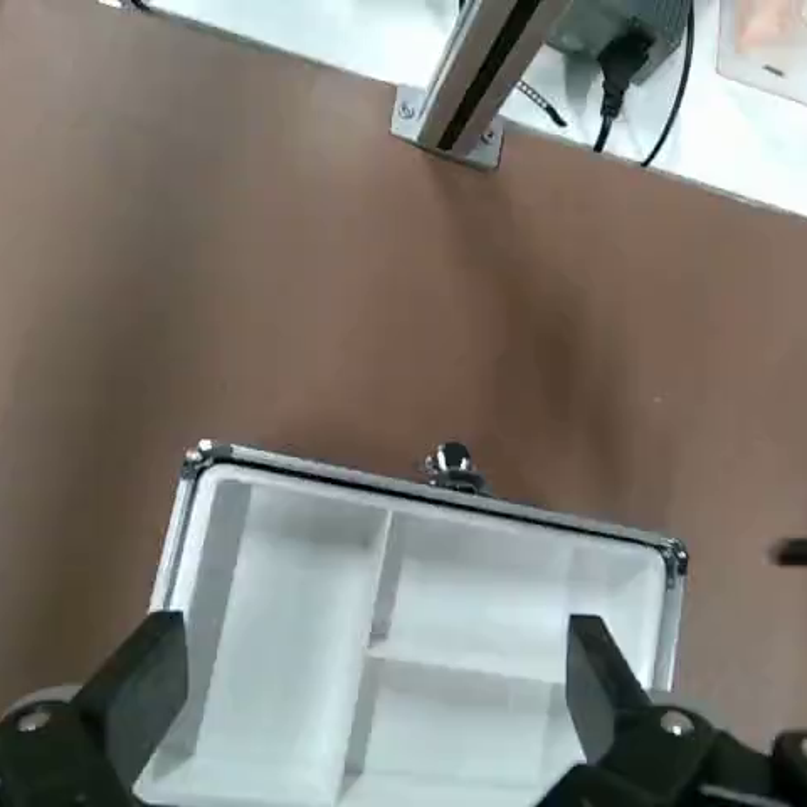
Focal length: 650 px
<question>Is the separation between the case at pixel (375, 621) and the tool tip below 81 mm?</question>
<answer>No.</answer>
